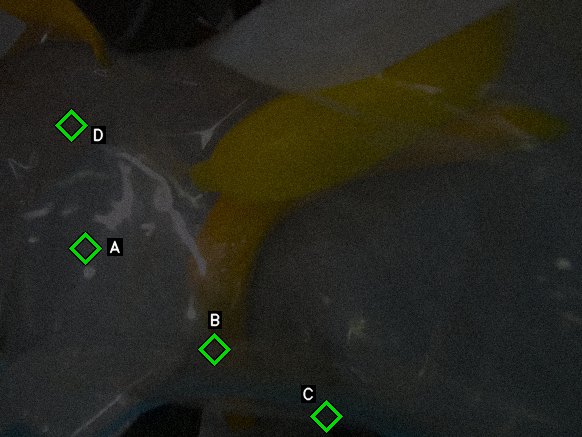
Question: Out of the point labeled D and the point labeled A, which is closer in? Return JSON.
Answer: {"value": "point labeled A"}

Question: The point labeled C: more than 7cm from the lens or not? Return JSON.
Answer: {"value": true}

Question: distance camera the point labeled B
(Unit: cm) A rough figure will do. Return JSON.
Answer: {"value_cm": 11}

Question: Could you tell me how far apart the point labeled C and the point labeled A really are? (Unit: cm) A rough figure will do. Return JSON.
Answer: {"value_cm": 14}

